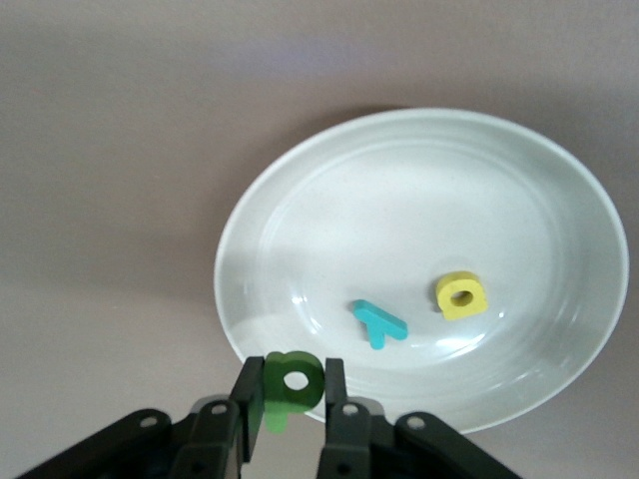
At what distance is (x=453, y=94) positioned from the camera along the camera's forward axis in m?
0.17

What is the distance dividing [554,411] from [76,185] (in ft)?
1.06

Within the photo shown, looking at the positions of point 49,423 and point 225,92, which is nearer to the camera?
point 225,92

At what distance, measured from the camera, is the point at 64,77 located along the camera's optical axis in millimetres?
181

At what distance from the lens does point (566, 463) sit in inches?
10.82

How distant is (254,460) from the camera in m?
0.31

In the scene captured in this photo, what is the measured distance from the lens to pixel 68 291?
0.24 metres

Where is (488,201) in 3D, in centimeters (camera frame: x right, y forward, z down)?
(8.0, 18.5, -1.9)

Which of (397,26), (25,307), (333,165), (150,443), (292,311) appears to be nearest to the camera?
(150,443)

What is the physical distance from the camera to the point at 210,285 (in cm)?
23.2

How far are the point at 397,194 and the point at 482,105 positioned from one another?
54mm

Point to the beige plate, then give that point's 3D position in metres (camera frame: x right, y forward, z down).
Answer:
(560, 181), at (0.102, 0.164, -0.026)

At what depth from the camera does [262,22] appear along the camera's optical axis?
163mm

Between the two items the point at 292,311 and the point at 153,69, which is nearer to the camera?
the point at 153,69

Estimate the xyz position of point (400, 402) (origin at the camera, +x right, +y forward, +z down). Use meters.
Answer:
(0.051, 0.247, 0.104)

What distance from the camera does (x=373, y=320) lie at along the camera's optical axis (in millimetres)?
219

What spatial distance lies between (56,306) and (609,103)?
0.33 m

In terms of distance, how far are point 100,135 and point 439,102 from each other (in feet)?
0.54
